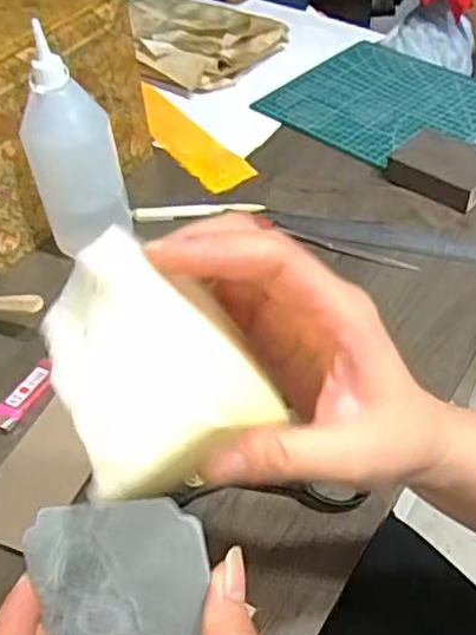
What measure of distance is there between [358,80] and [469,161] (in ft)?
0.738

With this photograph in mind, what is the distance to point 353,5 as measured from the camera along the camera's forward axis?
143.5cm

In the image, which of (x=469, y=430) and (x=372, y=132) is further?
(x=372, y=132)

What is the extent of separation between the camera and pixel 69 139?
61.0 cm

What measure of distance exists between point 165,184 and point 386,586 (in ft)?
1.520

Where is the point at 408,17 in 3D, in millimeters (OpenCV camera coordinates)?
(361, -617, 1563)

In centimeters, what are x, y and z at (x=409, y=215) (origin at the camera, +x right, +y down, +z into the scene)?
(17.2, -9.7, 70.5)

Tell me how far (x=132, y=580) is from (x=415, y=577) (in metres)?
0.392

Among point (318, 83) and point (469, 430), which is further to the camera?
point (318, 83)

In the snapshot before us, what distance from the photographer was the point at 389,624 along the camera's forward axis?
1.752 ft

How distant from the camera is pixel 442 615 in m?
0.530

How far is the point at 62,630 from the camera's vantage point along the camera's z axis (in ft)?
0.752

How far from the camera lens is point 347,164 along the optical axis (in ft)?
2.581

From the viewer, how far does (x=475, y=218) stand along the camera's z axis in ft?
2.287

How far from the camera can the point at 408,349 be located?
578 millimetres

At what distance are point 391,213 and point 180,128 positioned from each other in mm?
277

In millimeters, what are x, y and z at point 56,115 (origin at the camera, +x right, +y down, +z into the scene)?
(-148, -159, 592)

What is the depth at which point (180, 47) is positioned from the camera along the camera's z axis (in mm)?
916

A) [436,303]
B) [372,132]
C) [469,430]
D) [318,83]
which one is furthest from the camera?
[318,83]

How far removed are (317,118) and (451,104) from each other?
158mm

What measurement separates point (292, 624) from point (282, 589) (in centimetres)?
2.5

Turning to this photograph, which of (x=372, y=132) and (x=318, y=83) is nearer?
(x=372, y=132)

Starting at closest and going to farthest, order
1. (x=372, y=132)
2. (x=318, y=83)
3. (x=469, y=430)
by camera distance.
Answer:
1. (x=469, y=430)
2. (x=372, y=132)
3. (x=318, y=83)
